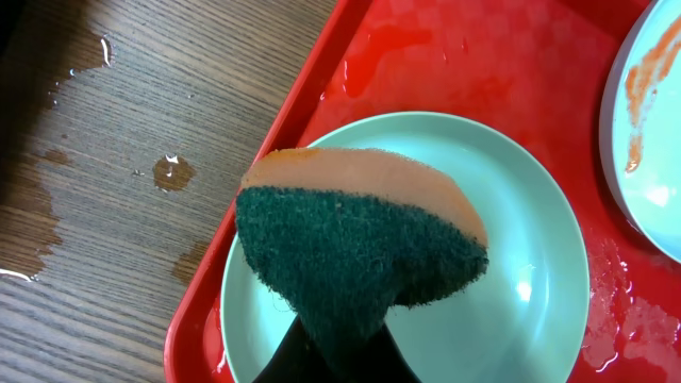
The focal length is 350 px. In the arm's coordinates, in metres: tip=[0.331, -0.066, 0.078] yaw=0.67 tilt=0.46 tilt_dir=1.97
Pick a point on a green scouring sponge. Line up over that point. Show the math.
Green scouring sponge: at (363, 235)
Going straight down, the gripper lands at: (338, 314)
Offset right in the image ~ 0.001 m
Offset up in the image ~ 0.026 m
Image right, in the arm's axes = (cos(yaw), sin(yaw)) = (cos(0.67), sin(0.67)) = (0.784, 0.621)
Image up, in the arm's axes = (-sin(yaw), cos(yaw)) = (-0.621, 0.784)
Move = offset right * image right + offset up * image up = 0.001 * (0.784, 0.621) + 0.026 * (-0.621, 0.784) = (-0.015, 0.021) m
New position = tip + move = (0.331, -0.066) + (-0.015, 0.021) = (0.316, -0.045) m
Length of the move = sqrt((-0.015)**2 + 0.021**2) = 0.026 m
Already lined up (within 0.02 m)? 0.026 >= 0.02, so no
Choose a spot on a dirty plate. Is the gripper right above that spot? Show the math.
Dirty plate: at (500, 334)
Going straight down, the gripper lands at: (338, 314)
Offset right in the image ~ 0.105 m
Offset up in the image ~ -0.048 m
Image right, in the arm's axes = (cos(yaw), sin(yaw)) = (cos(0.67), sin(0.67)) = (0.784, 0.621)
Image up, in the arm's axes = (-sin(yaw), cos(yaw)) = (-0.621, 0.784)
Move = offset right * image right + offset up * image up = 0.105 * (0.784, 0.621) + (-0.048) * (-0.621, 0.784) = (0.112, 0.028) m
New position = tip + move = (0.331, -0.066) + (0.112, 0.028) = (0.443, -0.038) m
Length of the move = sqrt(0.112**2 + 0.028**2) = 0.115 m
Lined up (within 0.02 m)? 0.115 >= 0.02, so no
